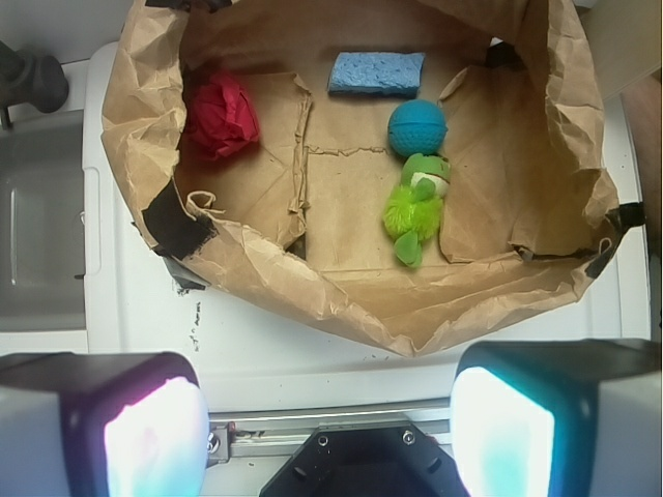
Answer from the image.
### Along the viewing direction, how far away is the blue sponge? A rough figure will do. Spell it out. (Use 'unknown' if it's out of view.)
twenty-four centimetres

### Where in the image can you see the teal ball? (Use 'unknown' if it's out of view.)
<419, 127>

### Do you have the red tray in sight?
nope

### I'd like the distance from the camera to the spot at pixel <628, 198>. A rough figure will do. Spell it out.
twenty-six centimetres

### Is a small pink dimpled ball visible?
nope

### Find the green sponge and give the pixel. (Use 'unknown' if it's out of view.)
unknown

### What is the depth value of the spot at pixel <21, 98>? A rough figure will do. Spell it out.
twenty-five centimetres

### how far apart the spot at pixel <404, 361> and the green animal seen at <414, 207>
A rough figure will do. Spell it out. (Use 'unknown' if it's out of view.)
eleven centimetres

